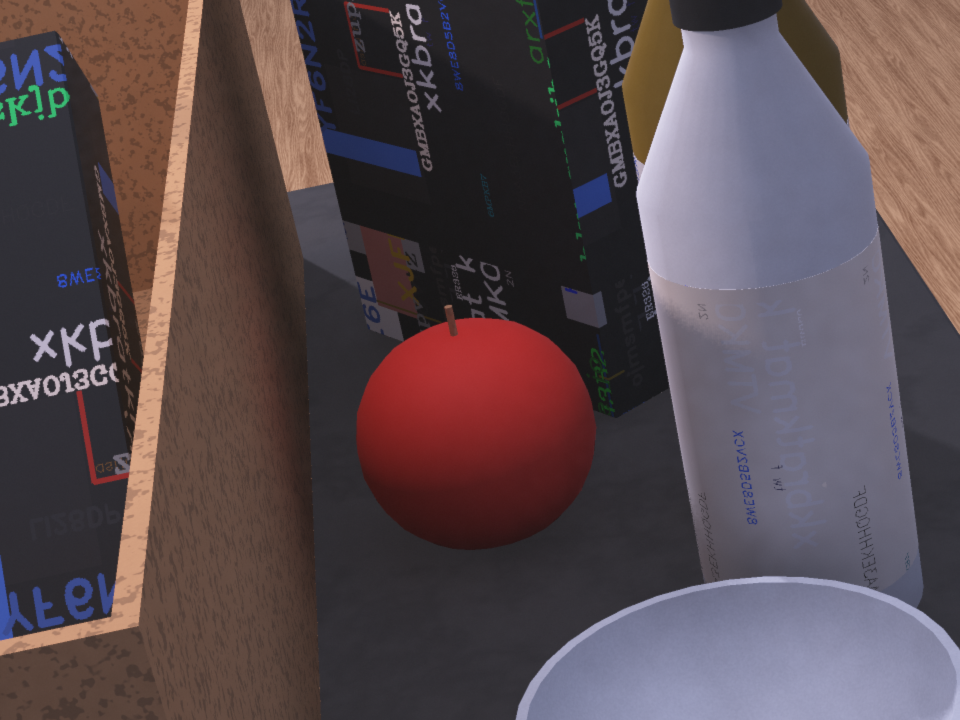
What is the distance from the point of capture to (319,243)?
40.42 inches

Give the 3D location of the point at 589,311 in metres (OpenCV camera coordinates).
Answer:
(0.039, -0.017, 0.793)

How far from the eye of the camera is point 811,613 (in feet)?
2.026

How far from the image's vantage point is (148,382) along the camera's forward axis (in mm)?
495

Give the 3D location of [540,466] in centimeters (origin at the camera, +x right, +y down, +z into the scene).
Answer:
(1.9, 3.4, 70.6)

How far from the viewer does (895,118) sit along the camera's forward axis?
3.203 meters

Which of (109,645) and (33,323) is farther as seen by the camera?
(33,323)

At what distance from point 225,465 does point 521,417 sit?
15.3 centimetres

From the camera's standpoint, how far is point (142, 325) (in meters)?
0.970

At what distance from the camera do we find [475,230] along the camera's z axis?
0.830m

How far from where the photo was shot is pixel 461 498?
0.704 meters

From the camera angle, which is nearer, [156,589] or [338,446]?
[156,589]

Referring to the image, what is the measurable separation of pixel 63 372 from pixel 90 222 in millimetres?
45

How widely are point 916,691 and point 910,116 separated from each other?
2.695 metres

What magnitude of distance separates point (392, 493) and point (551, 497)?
0.051 m

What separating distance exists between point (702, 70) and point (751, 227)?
0.044 meters

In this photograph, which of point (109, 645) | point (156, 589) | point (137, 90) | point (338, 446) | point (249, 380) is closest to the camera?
point (109, 645)

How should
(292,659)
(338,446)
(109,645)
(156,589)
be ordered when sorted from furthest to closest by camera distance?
(338,446)
(292,659)
(156,589)
(109,645)

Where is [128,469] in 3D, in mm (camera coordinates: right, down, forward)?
(-98, 31, 619)

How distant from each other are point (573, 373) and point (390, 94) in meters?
0.165

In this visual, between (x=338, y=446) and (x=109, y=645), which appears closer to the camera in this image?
(x=109, y=645)

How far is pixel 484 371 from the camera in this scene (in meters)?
0.706

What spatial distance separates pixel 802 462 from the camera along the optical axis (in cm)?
62.2
